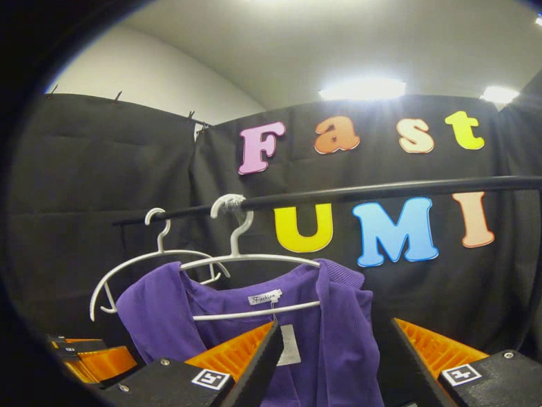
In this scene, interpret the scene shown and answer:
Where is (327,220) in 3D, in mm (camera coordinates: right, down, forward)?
(259, 89, 985)

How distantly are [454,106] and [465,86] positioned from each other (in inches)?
93.79

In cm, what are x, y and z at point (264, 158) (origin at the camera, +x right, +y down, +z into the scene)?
(-4.6, -27.7, 119.8)

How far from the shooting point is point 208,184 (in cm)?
125.9

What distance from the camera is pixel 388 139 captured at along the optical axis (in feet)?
3.067

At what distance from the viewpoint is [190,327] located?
26.2 cm

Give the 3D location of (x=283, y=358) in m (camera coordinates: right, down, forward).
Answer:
(-0.001, 0.288, 0.283)

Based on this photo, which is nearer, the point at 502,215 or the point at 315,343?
the point at 315,343

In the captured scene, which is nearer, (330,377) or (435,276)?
(330,377)

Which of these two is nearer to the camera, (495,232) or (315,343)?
(315,343)

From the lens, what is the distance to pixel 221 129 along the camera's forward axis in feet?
4.556

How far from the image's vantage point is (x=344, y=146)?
3.384 feet

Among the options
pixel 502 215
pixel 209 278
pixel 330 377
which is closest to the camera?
pixel 330 377

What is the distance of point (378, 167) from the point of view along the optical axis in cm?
93.0

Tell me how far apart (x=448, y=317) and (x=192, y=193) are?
1540mm

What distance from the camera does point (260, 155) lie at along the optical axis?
120.8 cm

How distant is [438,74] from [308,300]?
335.7cm

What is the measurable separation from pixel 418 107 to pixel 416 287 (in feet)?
3.483

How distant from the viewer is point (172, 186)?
1.212 meters

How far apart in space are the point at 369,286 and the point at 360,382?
0.624 meters

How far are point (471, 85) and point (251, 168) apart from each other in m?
3.367

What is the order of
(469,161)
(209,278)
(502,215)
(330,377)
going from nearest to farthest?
(330,377), (502,215), (469,161), (209,278)

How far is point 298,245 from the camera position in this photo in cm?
100.9
